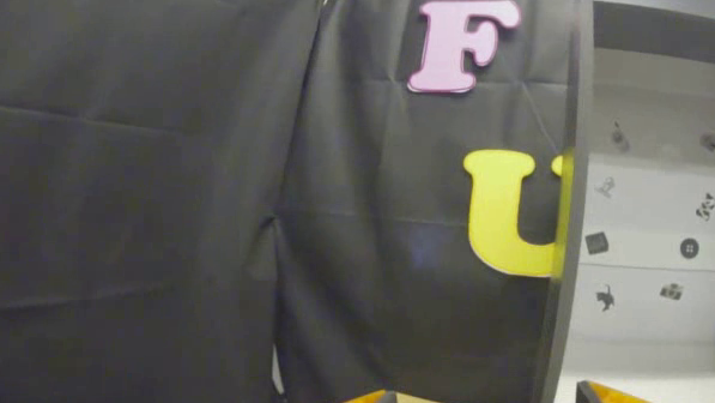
does point column 695, row 314 exceed 100 cm in distance from the camera
(A) Yes (B) No
(B)
Give the depth of point column 698, row 80 relative to the camera.
(A) 26.3 cm (B) 141.5 cm (C) 46.1 cm (D) 80.7 cm
(C)
Is point column 521, row 272 located more distant from the camera compared to point column 419, row 362?
(A) No (B) Yes
(A)
Is point column 436, row 377 less than 41 cm from the camera?
(A) Yes (B) No
(B)
Find the depth of point column 381, row 60.
(A) 212.2 cm (B) 437.9 cm (C) 102.8 cm (D) 903.7 cm
(C)
